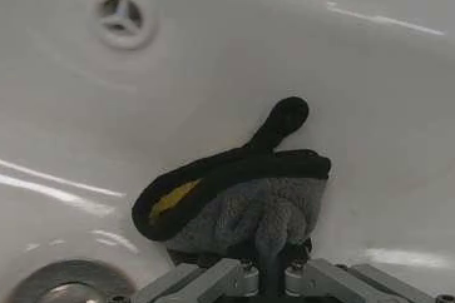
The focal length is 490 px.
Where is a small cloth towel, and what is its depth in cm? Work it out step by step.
Pixel: (245, 203)
Opposite edges: (171, 252), (323, 157)
Apparent size = sqrt((323 - 171)**2 + (252 - 157)**2) = 179 px
Physical size ~ 7.7 cm
Depth = focal length * physical size / apparent size = 490 * 7.7 / 179 = 21.1 cm
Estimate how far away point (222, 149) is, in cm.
23.9
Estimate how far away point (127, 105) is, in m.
0.232
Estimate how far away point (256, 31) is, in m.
0.205
